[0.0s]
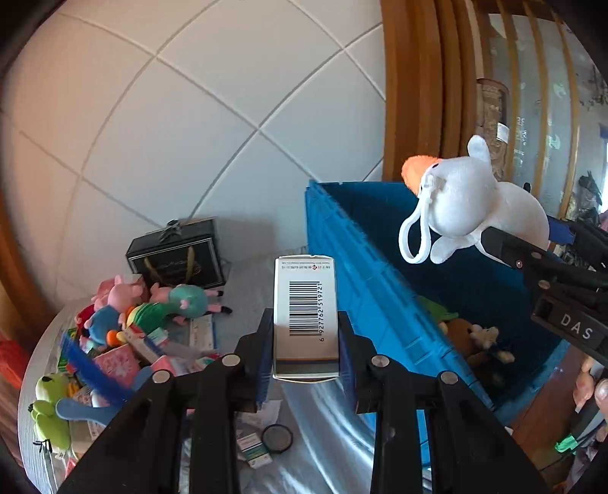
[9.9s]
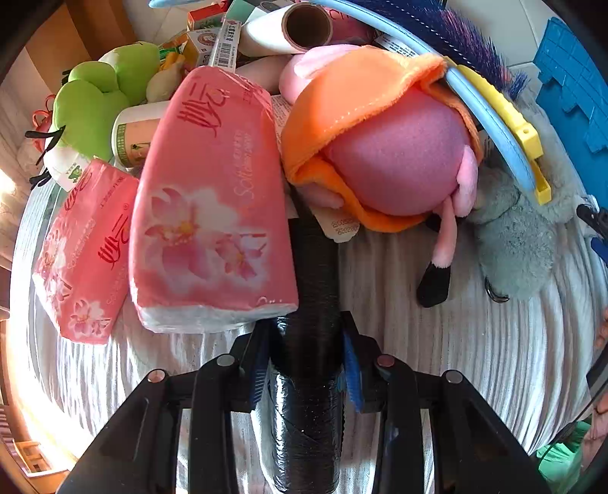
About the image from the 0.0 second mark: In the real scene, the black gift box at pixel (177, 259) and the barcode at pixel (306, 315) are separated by 23.1 inches, point to point.
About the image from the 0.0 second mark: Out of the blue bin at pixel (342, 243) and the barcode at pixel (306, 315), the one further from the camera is the blue bin.
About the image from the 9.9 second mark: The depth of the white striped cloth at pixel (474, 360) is 4.3 inches.
